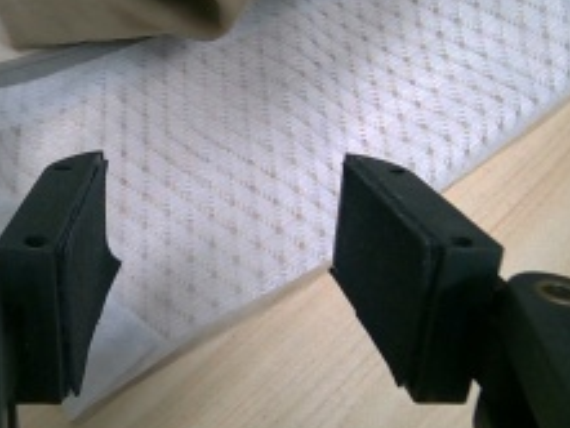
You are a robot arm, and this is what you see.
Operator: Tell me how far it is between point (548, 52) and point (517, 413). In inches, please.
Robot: Straight line: 6.0 inches.
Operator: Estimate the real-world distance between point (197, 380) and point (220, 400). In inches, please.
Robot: Somewhere around 0.3 inches.
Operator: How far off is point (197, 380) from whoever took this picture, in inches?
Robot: 5.4 inches.
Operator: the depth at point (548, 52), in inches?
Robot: 7.6 inches.
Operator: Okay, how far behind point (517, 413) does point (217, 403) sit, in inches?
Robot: I'd say 2.5 inches.
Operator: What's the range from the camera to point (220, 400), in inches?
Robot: Its depth is about 5.4 inches.
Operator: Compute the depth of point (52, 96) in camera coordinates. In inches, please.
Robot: Approximately 5.6 inches.
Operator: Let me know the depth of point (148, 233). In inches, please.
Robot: It's 5.5 inches away.
